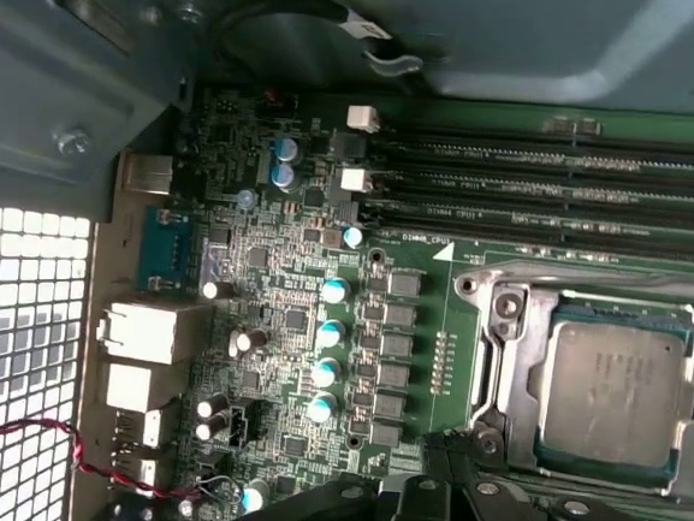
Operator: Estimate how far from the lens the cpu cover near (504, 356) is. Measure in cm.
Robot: About 15.5 cm.
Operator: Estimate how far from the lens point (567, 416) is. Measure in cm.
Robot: About 15.0 cm.
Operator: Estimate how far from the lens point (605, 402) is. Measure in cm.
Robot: About 14.8 cm.
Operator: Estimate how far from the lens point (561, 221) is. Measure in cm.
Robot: About 15.7 cm.
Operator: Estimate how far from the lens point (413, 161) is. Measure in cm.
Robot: About 16.4 cm.
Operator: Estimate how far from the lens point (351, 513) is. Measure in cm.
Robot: About 10.2 cm.
